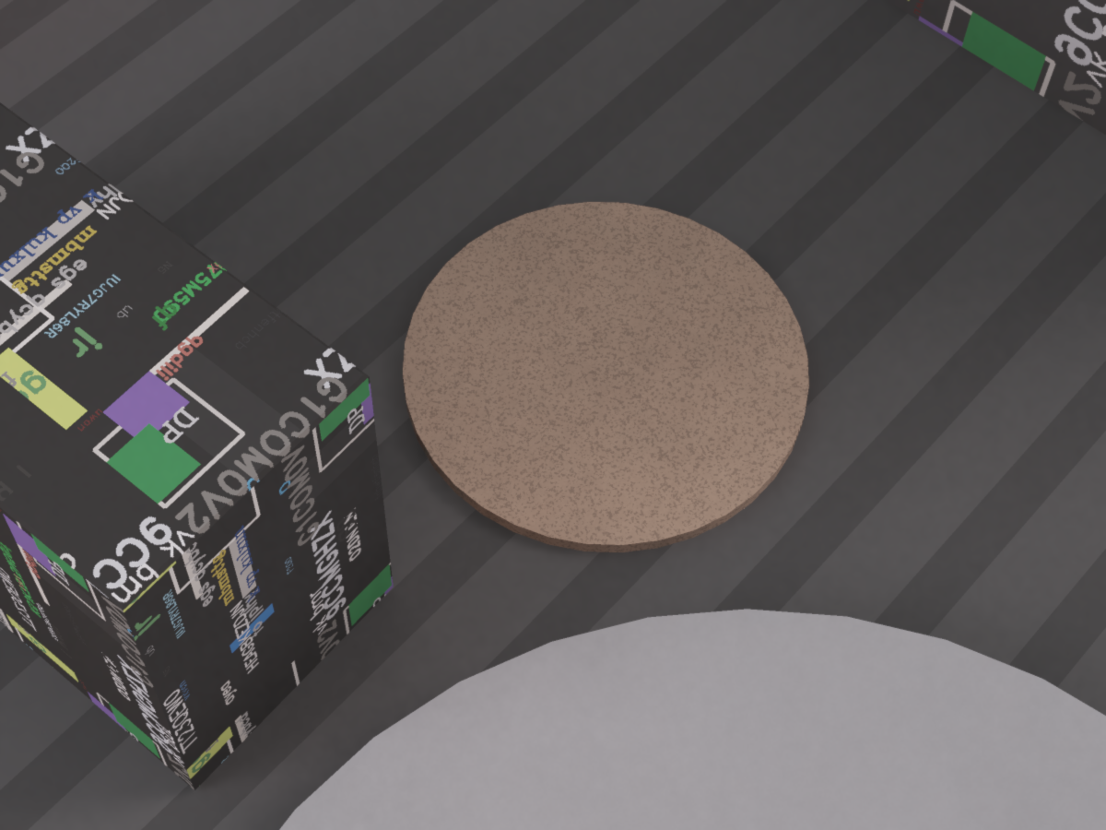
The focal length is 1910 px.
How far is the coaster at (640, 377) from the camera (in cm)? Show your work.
Real size ≈ 10.3 cm
Opposite edges: (403, 377), (807, 377)
Apparent size = 807 - 403 = 404 px
Depth = focal length × real size / apparent size = 1910 × 10.3 / 404 = 48.7 cm
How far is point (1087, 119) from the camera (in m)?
0.535
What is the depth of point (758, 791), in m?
0.424
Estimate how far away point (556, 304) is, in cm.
49.6
